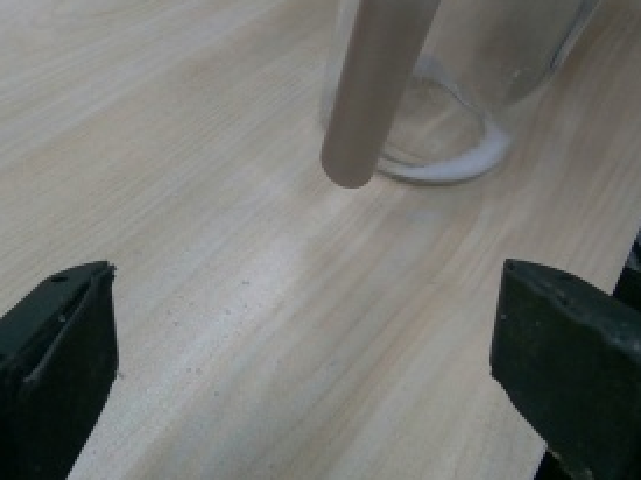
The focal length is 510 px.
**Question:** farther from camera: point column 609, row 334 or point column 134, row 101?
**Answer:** Point column 134, row 101

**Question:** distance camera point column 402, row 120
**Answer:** 17.4 cm

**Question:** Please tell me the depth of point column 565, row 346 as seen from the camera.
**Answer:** 8.1 cm

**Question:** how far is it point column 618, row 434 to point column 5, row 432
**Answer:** 7.9 cm

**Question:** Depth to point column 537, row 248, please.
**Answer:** 18.7 cm

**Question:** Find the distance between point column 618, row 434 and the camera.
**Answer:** 7.0 cm

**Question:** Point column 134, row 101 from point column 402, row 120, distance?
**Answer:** 10.6 cm

